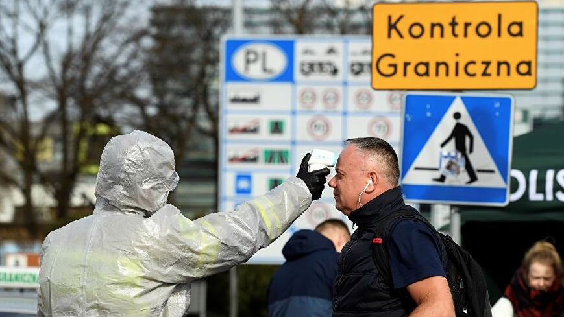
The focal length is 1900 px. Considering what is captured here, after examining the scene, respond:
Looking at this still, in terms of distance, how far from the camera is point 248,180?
19.5 m

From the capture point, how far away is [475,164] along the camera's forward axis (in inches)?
425

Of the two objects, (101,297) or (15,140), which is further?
(15,140)

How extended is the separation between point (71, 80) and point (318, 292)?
3761cm

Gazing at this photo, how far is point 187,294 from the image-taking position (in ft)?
22.9

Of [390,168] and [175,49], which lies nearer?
[390,168]

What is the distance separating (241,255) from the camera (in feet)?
22.1

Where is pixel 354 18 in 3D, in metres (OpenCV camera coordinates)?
(1.94, -3.78, 51.22)

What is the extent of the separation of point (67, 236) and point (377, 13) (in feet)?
15.1

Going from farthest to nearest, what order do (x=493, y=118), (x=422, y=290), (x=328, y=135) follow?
1. (x=328, y=135)
2. (x=493, y=118)
3. (x=422, y=290)

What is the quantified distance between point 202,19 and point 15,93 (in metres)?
5.94

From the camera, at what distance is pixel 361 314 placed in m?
6.82

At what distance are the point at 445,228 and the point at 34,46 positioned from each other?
34523mm

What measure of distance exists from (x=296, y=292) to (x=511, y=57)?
81.0 inches

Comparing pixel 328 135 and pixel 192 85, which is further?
pixel 192 85

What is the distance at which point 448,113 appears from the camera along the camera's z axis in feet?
35.5

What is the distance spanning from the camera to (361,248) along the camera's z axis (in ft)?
22.7

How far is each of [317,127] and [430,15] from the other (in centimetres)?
858

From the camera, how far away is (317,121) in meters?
19.6

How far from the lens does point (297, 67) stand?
19.6m

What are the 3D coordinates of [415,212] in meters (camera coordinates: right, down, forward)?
(0.49, 0.20, 6.96)

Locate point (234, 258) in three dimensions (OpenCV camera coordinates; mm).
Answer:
(-168, 355, 6757)

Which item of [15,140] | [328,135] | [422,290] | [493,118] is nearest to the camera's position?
[422,290]
